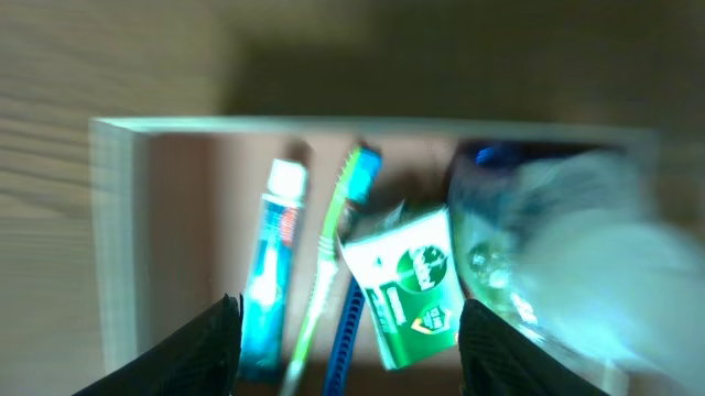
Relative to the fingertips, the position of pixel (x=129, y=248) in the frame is higher.
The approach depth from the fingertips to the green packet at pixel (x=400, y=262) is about 9 centimeters.
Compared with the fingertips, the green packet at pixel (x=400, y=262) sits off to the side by 3 centimeters right.
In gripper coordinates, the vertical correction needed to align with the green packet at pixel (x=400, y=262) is 4 centimeters down.
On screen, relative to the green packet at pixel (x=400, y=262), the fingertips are lower.
